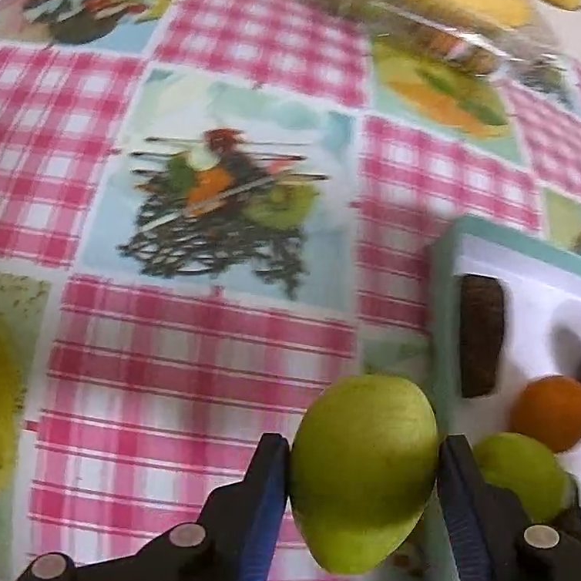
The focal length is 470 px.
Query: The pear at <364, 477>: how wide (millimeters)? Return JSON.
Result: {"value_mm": 35}
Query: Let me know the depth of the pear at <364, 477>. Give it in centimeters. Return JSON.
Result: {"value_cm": 10.5}
